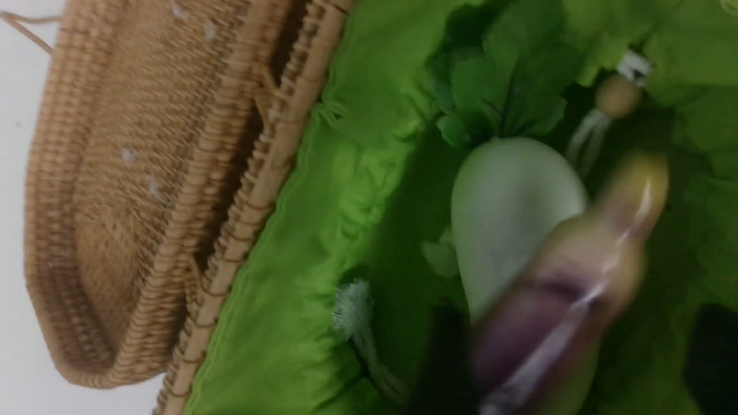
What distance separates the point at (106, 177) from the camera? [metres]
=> 0.31 m.
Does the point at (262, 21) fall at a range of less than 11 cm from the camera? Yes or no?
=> No.
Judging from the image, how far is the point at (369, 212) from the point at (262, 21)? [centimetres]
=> 9 cm.
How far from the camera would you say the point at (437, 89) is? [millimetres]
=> 195 mm.
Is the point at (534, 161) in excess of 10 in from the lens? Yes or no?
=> No.
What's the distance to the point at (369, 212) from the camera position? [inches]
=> 9 in.
